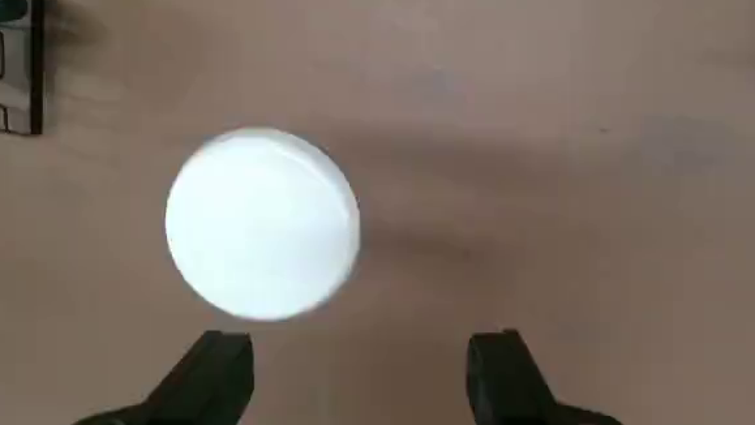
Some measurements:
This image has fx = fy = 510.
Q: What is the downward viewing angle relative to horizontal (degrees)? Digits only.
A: 73
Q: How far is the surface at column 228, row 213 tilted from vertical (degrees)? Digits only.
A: 86
